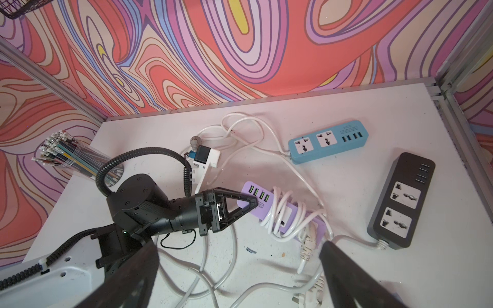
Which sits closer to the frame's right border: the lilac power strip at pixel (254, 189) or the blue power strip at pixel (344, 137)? the blue power strip
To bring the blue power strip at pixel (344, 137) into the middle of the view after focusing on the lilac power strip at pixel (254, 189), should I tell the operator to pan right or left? right
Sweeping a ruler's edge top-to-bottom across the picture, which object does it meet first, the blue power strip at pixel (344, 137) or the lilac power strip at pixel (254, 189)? the blue power strip
